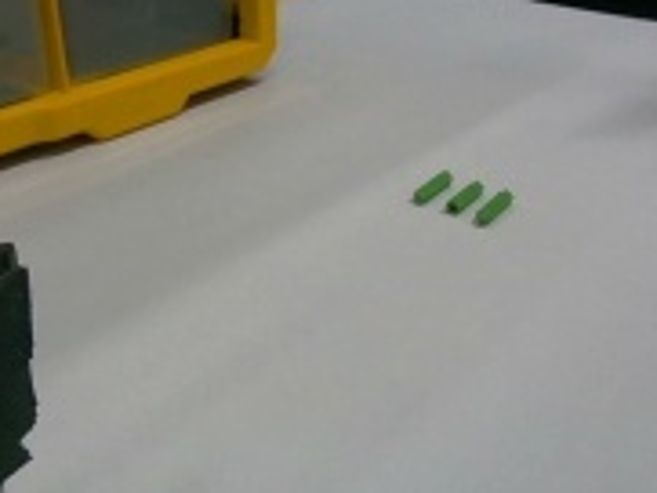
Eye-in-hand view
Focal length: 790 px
[request] how about the surface at (x=397, y=429), is it farther than 3.5 inches from the camera
[reply] yep
[request] how about the sticks seen at (x=462, y=197), is it farther than 8.9 inches from the camera
[reply] yep
[request] how about the surface at (x=114, y=23), is it farther than 6.1 inches from the camera
[reply] yep
